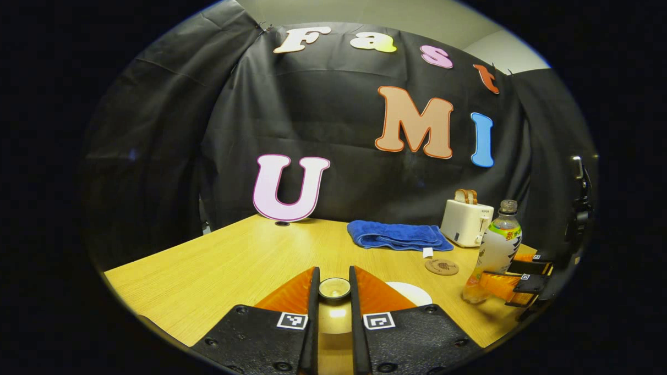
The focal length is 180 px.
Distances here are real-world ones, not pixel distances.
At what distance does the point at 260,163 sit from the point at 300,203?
10.45 inches

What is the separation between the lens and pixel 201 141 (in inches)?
24.38

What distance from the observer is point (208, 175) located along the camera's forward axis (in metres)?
0.66

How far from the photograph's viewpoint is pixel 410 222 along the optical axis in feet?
2.28

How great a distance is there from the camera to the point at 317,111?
68.2cm

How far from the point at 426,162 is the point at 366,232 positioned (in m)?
0.42

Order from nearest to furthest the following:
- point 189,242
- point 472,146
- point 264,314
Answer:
point 264,314
point 189,242
point 472,146

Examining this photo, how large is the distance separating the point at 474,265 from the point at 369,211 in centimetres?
48.2

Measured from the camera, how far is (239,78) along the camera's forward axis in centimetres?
62.6

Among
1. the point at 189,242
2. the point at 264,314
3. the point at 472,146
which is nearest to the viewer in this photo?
the point at 264,314

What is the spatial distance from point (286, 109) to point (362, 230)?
2.115 feet

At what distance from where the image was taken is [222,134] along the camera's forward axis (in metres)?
0.65

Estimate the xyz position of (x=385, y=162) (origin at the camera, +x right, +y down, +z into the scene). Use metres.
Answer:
(0.207, -0.114, 0.674)

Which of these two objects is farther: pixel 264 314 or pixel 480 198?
pixel 480 198

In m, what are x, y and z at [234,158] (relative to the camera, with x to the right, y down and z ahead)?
(-0.441, -0.148, 0.686)

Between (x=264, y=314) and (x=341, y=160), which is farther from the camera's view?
(x=341, y=160)

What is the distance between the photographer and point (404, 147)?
656mm

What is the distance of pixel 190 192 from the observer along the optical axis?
0.61 meters

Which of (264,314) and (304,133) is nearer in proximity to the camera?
(264,314)

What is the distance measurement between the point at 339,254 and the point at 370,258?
7.8 centimetres

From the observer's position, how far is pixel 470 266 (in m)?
0.30

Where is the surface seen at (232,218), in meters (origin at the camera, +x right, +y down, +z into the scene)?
(-0.468, 0.160, 0.710)

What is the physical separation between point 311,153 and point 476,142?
0.78 meters
